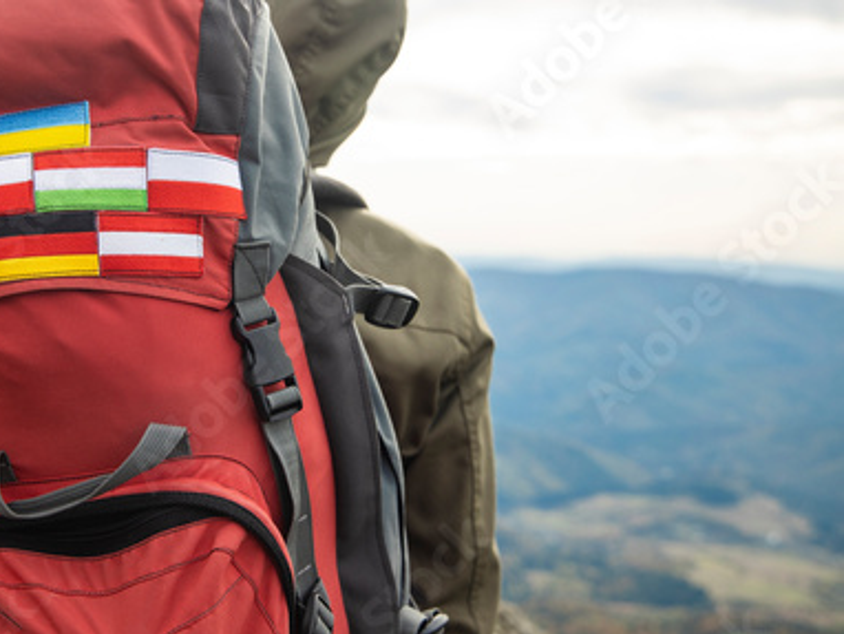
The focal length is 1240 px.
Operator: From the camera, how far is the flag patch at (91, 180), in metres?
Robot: 0.762 m
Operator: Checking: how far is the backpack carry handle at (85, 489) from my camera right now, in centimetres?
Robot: 74.2 cm
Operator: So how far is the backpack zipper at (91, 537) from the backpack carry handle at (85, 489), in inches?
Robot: 1.5 in
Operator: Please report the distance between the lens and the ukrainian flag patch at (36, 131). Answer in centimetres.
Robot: 76.6 cm
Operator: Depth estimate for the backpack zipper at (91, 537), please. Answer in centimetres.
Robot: 76.2 cm
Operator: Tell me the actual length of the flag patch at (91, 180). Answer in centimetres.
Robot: 6.6 cm
